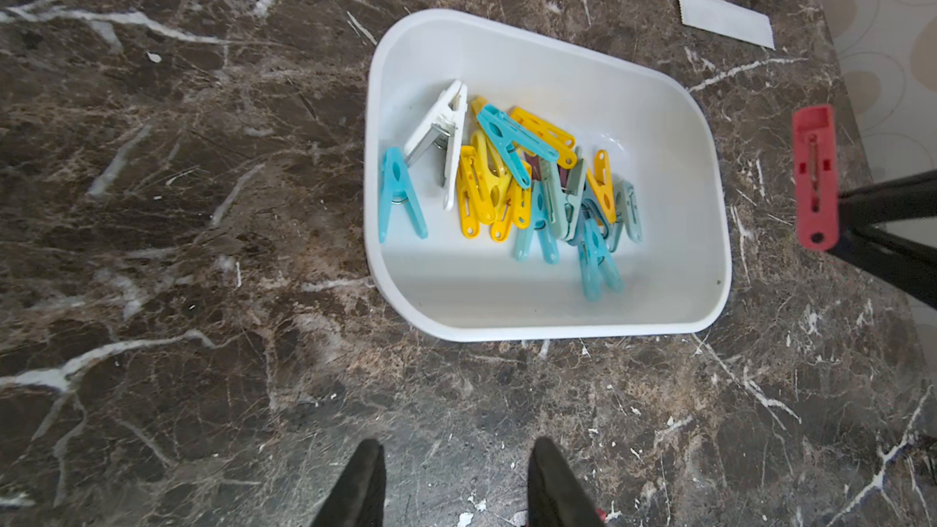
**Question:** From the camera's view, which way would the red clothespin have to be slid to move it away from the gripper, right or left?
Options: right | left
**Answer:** right

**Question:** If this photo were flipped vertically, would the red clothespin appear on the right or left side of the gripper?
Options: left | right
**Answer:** right

